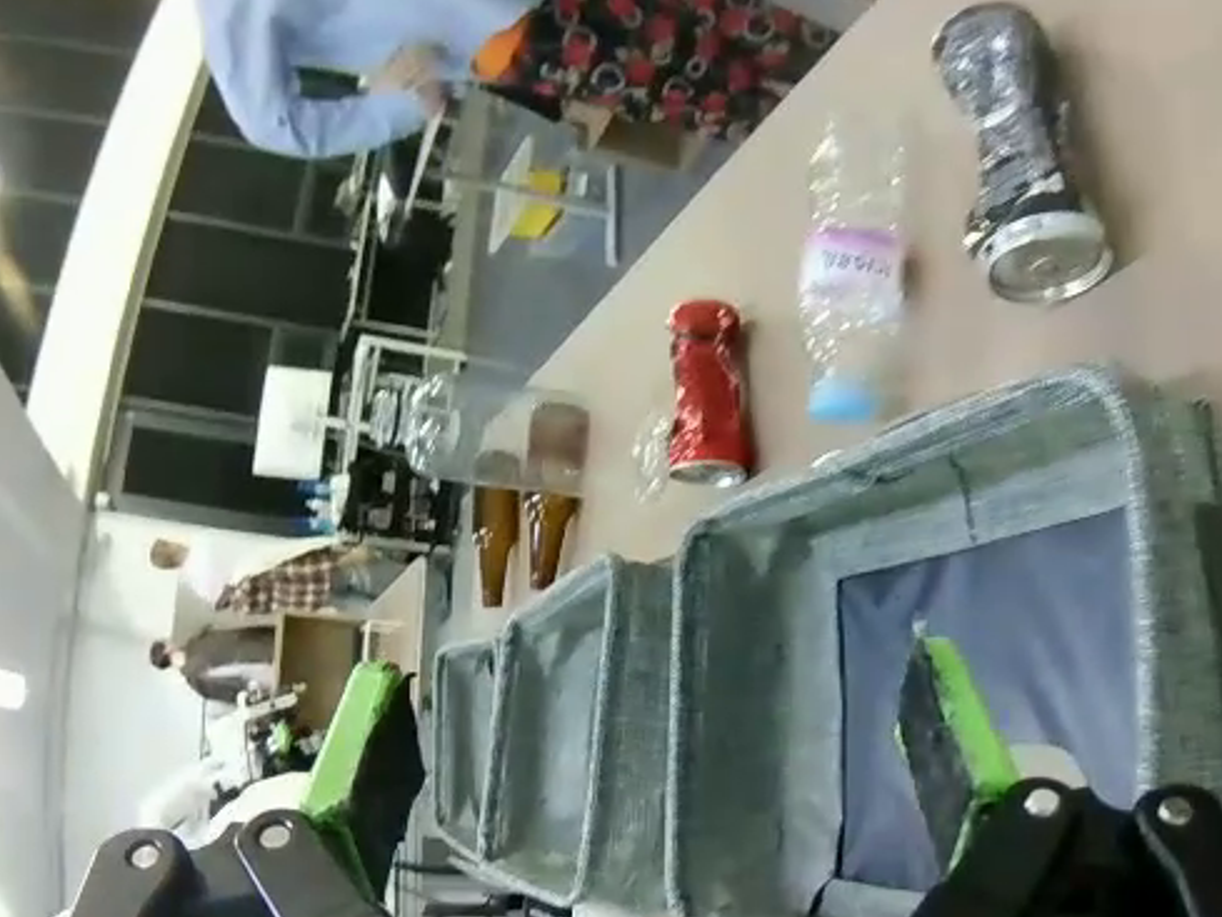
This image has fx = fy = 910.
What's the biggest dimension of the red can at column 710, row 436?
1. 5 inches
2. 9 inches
1

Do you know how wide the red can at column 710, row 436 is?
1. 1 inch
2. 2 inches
2

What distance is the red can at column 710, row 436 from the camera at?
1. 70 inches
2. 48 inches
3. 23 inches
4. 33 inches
3

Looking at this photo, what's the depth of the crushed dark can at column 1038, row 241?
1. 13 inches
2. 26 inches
1

